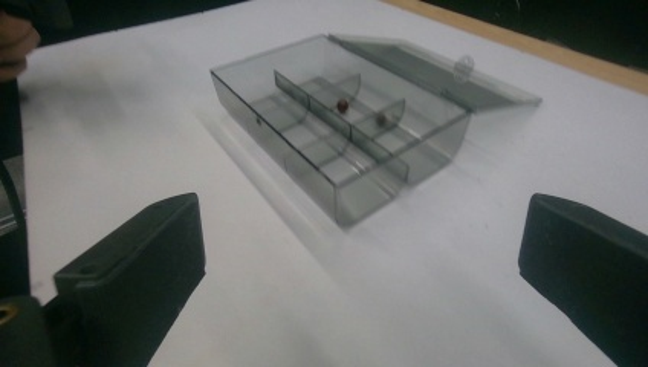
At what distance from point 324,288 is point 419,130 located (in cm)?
15.9

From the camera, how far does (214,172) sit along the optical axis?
262mm

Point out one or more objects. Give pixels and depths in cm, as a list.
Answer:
- box (336, 129): 28.0 cm

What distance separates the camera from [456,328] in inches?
6.75

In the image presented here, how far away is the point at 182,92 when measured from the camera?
353 millimetres

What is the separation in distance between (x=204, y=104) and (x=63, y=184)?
13.8 centimetres

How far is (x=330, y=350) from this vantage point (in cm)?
16.5

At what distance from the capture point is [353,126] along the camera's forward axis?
0.845 ft

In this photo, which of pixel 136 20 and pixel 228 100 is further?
pixel 136 20

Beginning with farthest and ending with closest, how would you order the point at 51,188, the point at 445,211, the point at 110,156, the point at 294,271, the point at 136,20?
the point at 136,20, the point at 110,156, the point at 51,188, the point at 445,211, the point at 294,271

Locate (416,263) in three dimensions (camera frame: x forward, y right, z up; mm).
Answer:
(199, 56, -48)

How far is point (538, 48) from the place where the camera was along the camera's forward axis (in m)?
0.434

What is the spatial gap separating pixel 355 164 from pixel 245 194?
0.282ft

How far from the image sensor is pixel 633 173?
0.815ft

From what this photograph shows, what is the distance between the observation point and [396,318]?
0.176 m

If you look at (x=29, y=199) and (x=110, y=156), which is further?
(x=110, y=156)

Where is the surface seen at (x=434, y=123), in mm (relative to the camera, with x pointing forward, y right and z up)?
(264, 88, 48)

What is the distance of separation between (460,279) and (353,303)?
64mm
